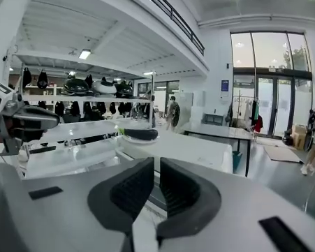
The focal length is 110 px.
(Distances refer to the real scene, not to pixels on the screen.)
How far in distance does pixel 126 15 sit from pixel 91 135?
1.678m

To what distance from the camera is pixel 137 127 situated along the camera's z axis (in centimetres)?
177.9

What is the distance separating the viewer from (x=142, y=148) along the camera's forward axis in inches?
14.45

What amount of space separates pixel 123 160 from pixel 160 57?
343.8 centimetres

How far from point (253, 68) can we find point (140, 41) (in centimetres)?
411.8

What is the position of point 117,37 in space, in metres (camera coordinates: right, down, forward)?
(-0.926, -1.907, 1.731)

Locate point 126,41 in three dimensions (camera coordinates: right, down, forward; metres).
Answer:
(-0.755, -1.959, 1.942)

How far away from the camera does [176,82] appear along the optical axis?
4.578 m

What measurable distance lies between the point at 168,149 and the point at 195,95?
13.668ft

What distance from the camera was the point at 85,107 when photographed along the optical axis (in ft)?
4.997

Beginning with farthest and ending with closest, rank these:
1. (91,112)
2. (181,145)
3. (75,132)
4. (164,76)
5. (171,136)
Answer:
1. (164,76)
2. (91,112)
3. (75,132)
4. (171,136)
5. (181,145)

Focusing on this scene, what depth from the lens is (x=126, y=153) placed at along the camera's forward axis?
417mm

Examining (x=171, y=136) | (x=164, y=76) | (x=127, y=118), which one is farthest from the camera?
(x=164, y=76)

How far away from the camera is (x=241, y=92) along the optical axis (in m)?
3.194

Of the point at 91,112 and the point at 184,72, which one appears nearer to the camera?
the point at 91,112

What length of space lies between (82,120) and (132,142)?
182.8 cm

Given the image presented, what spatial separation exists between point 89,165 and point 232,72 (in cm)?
492.6

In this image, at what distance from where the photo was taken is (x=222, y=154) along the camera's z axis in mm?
342

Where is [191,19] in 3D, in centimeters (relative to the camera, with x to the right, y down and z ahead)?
(128.7, -396.7, 265.3)

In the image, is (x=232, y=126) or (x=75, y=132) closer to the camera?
(x=75, y=132)

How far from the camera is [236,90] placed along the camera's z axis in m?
3.301

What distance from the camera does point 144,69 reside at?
369.2 centimetres

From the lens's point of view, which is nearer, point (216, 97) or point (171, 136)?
point (171, 136)
